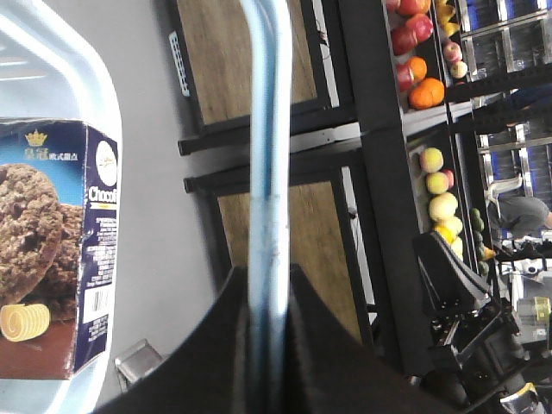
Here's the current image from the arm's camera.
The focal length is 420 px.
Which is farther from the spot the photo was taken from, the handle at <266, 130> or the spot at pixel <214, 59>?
the spot at pixel <214, 59>

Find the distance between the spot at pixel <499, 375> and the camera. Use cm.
36.1 cm

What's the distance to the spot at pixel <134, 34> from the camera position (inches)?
52.4 in

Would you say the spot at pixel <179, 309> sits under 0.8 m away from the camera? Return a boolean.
false

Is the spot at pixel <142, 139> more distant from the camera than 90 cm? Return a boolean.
true

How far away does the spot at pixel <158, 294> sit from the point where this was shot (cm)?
128.4 cm

